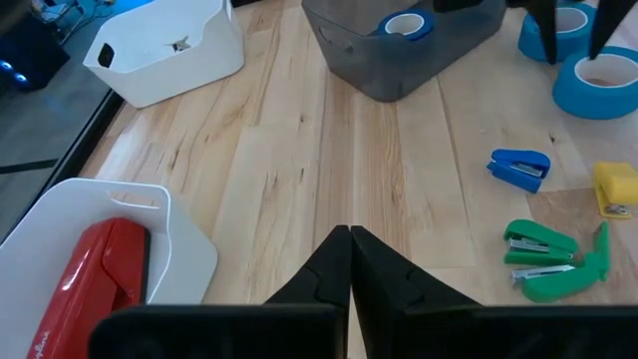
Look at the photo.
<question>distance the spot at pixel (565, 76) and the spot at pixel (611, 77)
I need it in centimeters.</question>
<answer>about 4.0 cm</answer>
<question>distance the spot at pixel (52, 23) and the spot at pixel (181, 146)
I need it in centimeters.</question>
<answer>about 402.8 cm</answer>
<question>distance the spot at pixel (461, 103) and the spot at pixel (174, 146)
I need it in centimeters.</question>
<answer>about 32.4 cm</answer>
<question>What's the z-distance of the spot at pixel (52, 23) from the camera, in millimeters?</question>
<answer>about 3158 mm</answer>
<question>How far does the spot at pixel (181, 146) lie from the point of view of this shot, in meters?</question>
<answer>about 0.386 m</answer>
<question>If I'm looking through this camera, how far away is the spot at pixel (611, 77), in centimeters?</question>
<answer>about 26.8 cm</answer>
